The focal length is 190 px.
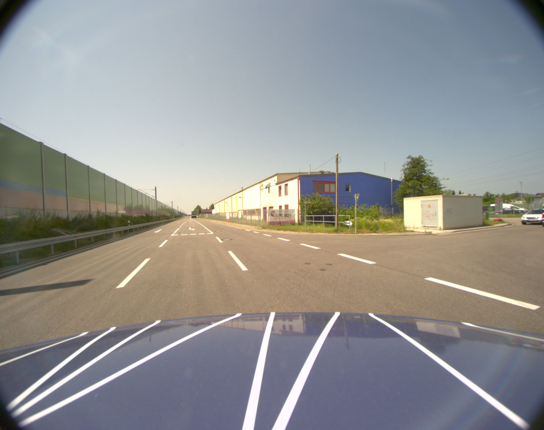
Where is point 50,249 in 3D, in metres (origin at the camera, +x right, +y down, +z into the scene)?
(-10.46, 1.52, 8.97)

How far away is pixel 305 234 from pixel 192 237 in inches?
356

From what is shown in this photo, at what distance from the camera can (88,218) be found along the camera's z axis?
18222 millimetres

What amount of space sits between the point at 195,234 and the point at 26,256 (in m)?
9.13

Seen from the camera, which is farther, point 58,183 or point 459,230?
point 459,230

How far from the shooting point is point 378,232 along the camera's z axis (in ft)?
52.3

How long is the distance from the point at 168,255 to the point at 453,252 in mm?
12581

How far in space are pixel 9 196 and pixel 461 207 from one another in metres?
31.6

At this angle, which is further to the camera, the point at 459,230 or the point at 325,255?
the point at 459,230

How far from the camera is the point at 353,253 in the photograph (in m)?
8.32

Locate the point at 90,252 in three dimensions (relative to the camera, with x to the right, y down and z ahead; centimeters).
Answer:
(-948, 185, 993)

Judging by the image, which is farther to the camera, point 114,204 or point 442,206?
point 114,204

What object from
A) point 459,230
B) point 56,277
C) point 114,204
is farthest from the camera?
point 114,204

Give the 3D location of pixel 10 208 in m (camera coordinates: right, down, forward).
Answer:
(-14.66, -0.48, 10.66)

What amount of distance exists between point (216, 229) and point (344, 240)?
14884 mm

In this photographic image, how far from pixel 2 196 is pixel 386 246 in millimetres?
20780

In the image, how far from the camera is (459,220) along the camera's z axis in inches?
646

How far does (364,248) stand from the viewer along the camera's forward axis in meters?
9.50

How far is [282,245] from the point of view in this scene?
1062 centimetres

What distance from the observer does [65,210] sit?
15.3m

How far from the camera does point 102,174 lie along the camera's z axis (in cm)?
2187

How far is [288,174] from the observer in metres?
32.6

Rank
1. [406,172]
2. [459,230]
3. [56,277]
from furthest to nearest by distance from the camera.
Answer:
[406,172] → [459,230] → [56,277]
